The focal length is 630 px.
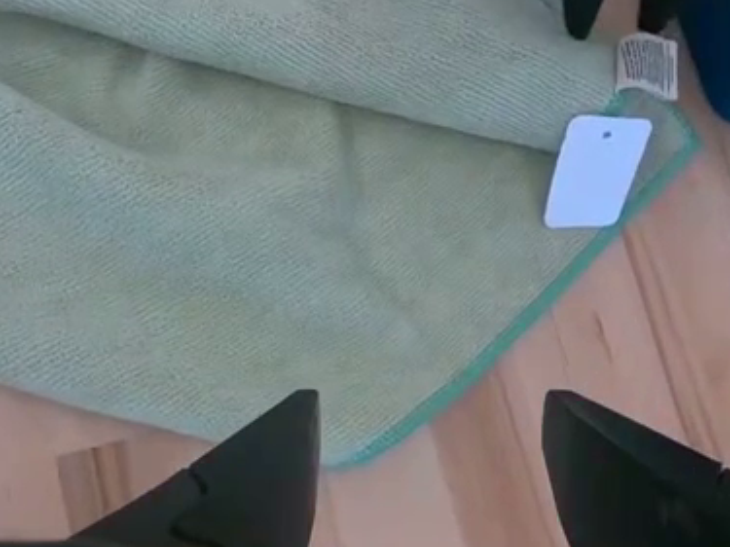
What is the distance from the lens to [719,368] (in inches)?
10.74

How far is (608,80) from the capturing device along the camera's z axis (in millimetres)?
251

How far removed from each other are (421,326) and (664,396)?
0.369ft

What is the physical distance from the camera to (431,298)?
25.0cm

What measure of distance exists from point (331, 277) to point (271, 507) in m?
0.174

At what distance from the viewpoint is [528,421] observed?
0.809ft

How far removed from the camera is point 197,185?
0.790 feet

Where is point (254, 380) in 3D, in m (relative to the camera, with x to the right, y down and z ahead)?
(-0.040, 0.039, 0.227)

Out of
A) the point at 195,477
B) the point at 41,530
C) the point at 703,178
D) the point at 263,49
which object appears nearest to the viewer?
the point at 195,477

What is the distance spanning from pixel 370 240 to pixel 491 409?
0.082 metres

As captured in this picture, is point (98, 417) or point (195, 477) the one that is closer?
point (195, 477)

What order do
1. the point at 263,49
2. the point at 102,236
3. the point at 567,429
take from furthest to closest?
the point at 263,49, the point at 102,236, the point at 567,429

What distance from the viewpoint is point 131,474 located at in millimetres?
211

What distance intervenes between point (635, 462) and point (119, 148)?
0.712ft

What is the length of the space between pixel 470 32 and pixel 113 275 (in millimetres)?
166

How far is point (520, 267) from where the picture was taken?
263 millimetres

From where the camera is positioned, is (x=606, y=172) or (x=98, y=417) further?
(x=606, y=172)

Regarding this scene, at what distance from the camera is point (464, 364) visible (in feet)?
0.806

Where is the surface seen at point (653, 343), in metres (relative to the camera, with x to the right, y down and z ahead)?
(0.125, 0.031, 0.269)

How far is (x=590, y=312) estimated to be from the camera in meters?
0.265

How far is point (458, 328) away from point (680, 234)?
4.76 inches

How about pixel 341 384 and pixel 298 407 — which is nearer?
pixel 298 407

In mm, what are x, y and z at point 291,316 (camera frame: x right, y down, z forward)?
(-28, 16, 236)
